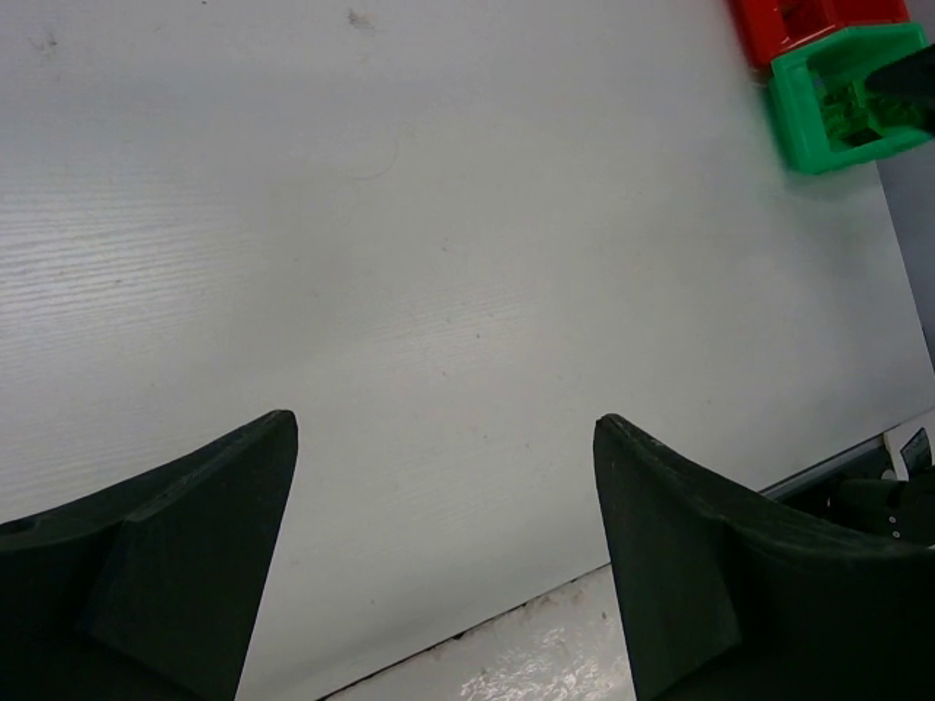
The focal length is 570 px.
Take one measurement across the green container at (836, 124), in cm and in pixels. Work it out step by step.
True size: about 12.4 cm
Edge pixels: (839, 31), (869, 159)
Size in pixels = sqrt((869 - 839)^2 + (159 - 31)^2) = 131 px
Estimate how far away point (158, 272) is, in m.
0.334
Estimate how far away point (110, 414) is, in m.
0.314
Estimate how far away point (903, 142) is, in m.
0.547
